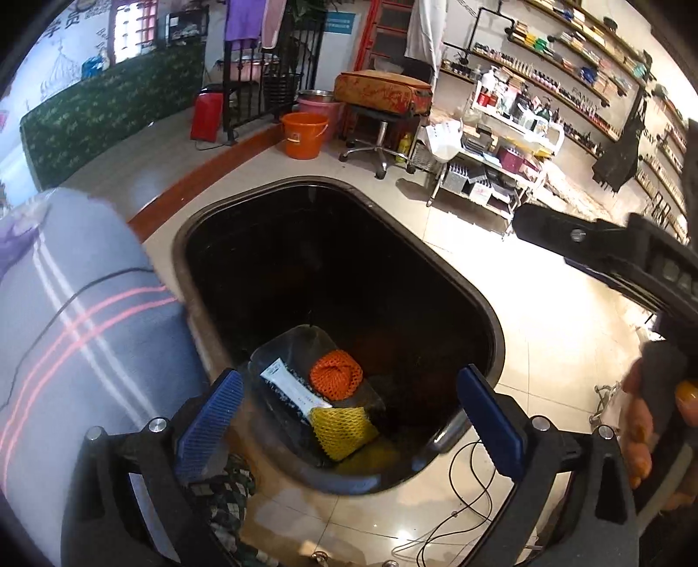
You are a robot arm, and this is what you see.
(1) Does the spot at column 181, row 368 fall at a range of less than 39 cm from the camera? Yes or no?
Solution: Yes
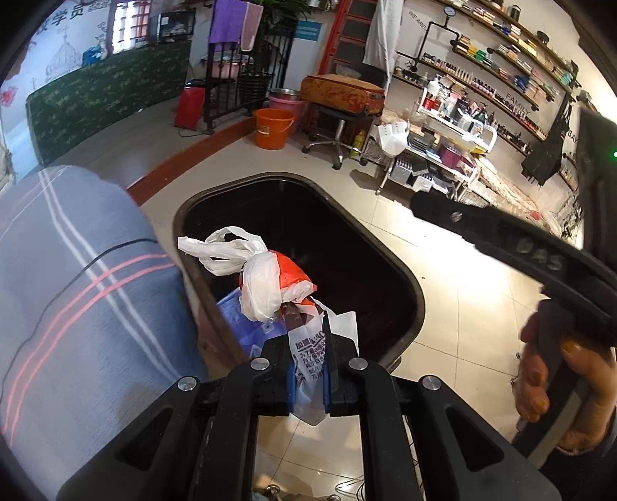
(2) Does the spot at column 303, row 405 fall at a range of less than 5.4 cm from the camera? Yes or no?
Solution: No
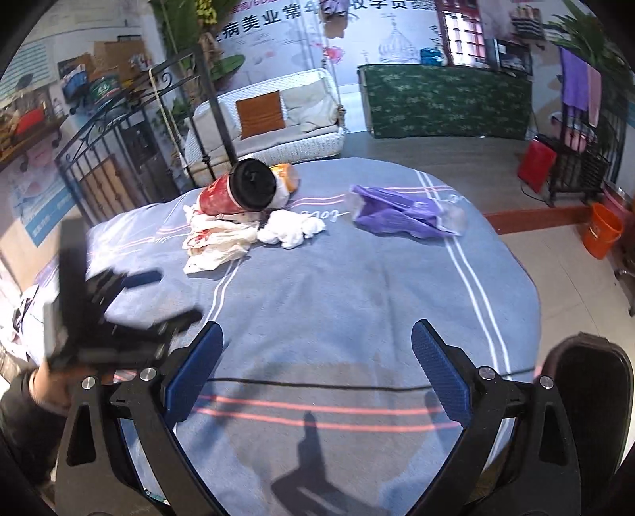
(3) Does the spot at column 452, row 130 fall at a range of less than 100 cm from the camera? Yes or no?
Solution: No
